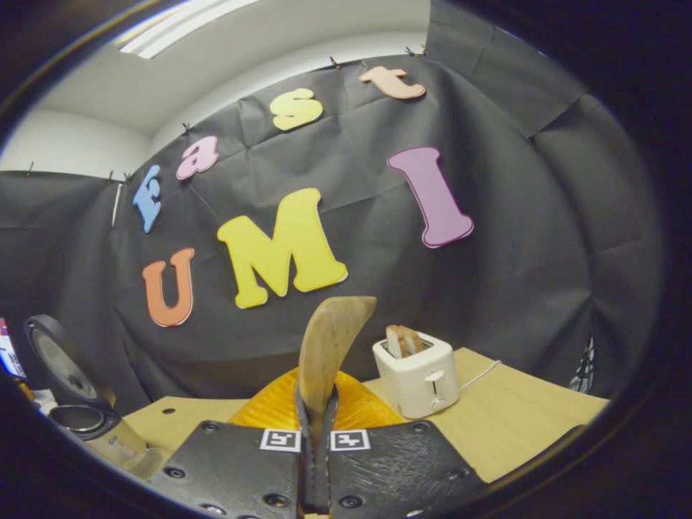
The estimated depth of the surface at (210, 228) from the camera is 27.9 inches.
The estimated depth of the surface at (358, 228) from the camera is 24.1 inches.
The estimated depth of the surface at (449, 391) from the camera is 13.0 inches.
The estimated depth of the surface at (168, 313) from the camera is 26.8 inches.
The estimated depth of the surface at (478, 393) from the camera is 14.4 inches.
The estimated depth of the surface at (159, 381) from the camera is 25.6 inches.
